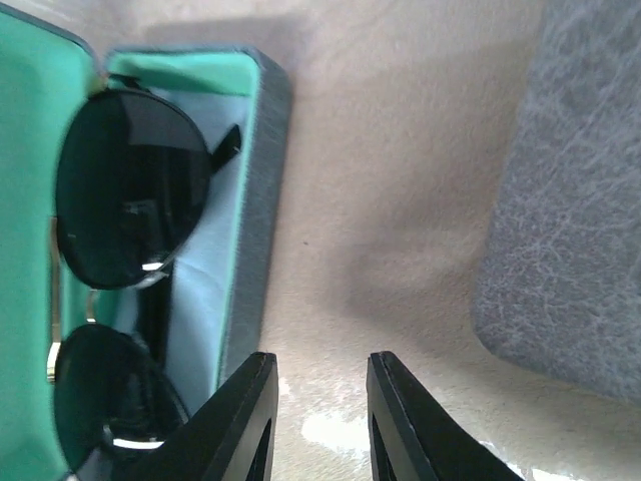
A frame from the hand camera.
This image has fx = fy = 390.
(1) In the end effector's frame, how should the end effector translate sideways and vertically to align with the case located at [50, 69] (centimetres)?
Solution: 8.5 left and 6.6 up
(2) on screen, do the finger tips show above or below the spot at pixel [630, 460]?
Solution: above
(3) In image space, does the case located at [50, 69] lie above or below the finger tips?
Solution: above
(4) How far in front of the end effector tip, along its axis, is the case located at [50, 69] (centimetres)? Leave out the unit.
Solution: 5.9
